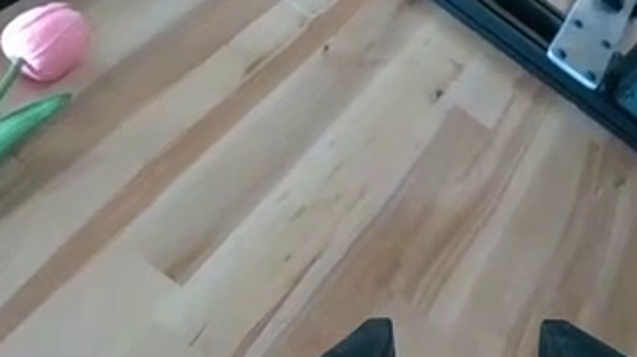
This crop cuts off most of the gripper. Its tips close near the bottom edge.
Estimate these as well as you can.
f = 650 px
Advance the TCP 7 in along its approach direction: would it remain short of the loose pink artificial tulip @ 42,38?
yes
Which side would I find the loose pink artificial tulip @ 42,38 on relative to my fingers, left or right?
left
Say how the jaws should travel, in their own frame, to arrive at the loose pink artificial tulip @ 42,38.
left: 8.2 in, up: 1.6 in, forward: 10.2 in
